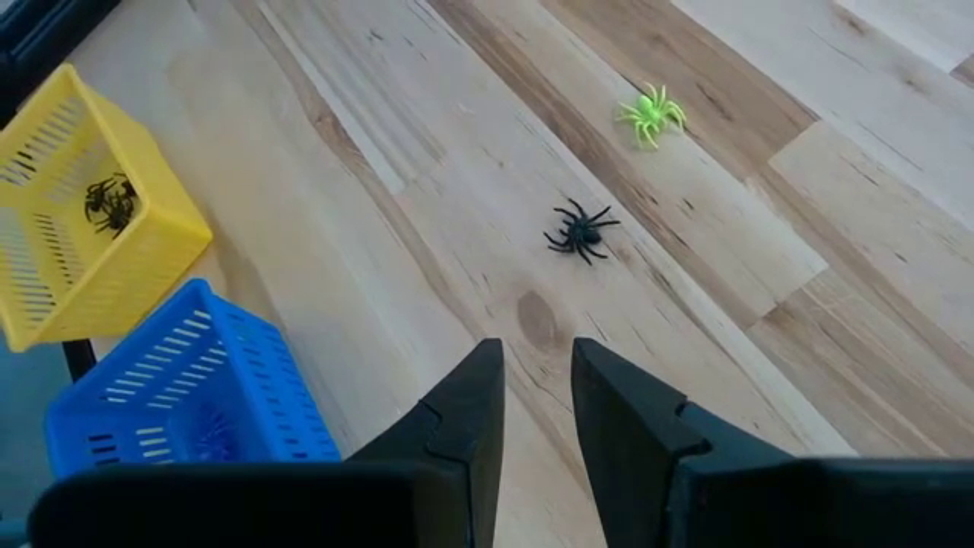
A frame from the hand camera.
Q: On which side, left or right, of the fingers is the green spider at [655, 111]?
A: Right.
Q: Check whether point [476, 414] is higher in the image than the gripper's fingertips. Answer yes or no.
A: No.
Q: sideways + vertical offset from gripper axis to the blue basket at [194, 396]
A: Left: 18.6 cm, down: 11.0 cm.
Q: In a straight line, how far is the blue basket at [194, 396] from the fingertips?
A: Roughly 26.0 cm.
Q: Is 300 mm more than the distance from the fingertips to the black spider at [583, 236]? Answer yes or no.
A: Yes.
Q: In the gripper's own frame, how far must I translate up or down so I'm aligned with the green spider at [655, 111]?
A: Up: 4.5 cm.
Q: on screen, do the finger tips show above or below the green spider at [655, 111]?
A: Below.
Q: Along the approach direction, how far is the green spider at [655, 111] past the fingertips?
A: Roughly 15.4 cm.
